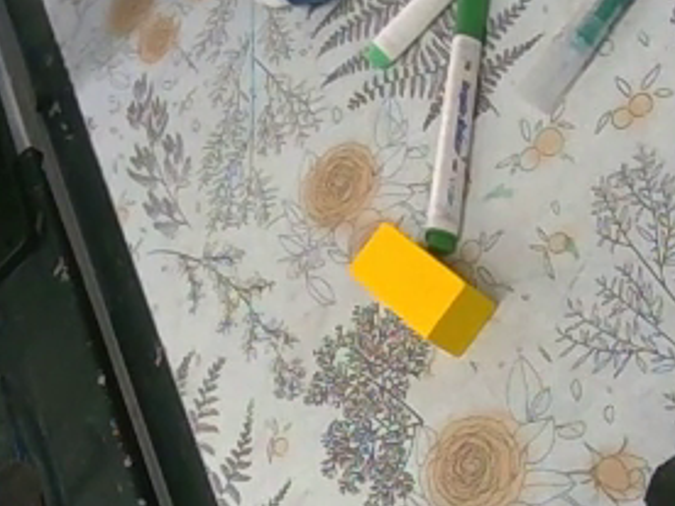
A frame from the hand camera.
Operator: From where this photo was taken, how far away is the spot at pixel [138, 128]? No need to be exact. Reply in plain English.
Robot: Around 0.57 meters.
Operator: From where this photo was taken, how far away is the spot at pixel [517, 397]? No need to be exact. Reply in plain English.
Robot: Around 0.38 meters.
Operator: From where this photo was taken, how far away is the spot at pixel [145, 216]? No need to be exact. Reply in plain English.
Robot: Around 0.54 meters.
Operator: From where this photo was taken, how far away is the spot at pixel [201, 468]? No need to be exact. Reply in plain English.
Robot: Around 0.46 meters.
